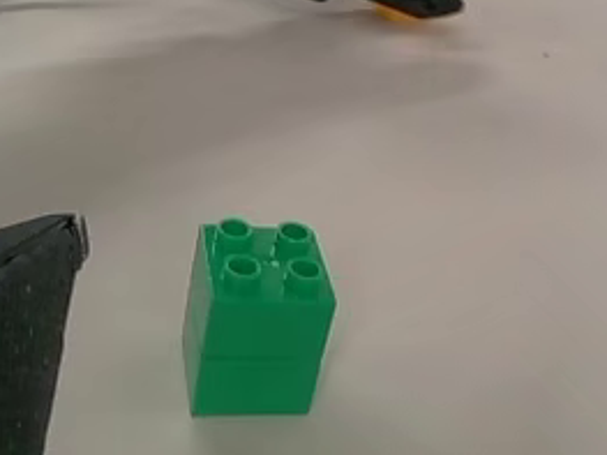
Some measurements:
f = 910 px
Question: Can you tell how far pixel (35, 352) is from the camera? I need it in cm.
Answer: Roughly 9.1 cm.

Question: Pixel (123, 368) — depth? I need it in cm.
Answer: Maybe 25.1 cm.

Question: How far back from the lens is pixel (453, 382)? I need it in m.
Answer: 0.269 m or so.

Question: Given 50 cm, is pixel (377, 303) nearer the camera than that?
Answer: yes

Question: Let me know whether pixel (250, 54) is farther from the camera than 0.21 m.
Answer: yes

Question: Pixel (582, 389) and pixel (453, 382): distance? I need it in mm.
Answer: roughly 41 mm

